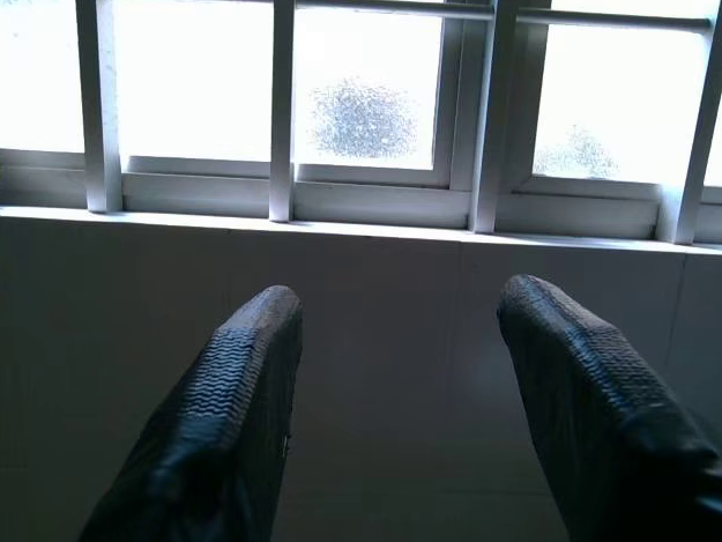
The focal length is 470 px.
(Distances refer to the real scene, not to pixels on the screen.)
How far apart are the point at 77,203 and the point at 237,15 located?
0.769 ft

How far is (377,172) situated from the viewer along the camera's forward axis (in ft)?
1.485

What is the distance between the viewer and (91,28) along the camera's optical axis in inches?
15.65

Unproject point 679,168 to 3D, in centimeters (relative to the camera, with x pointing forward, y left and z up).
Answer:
(42.8, -29.4, 9.5)

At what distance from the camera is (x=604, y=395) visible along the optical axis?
0.207 feet

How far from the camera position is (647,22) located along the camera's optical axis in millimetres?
404

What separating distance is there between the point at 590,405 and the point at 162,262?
1.202 ft

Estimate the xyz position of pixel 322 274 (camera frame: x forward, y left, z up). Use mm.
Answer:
(377, 31, -3)

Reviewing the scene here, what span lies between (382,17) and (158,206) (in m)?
0.277

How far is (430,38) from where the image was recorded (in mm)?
434

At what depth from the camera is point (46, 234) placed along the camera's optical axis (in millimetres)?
374

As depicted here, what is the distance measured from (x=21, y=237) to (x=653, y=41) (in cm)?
57.5

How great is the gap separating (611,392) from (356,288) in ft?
1.045

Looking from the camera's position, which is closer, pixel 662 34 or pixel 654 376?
pixel 654 376

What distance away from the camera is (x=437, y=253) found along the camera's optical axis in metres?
0.374

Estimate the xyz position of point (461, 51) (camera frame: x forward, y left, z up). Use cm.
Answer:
(42.9, -9.3, 20.3)

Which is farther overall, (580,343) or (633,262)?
(633,262)

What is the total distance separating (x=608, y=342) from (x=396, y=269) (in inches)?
12.05

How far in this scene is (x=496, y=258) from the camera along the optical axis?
1.232ft

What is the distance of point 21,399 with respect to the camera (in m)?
0.400

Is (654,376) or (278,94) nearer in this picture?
(654,376)
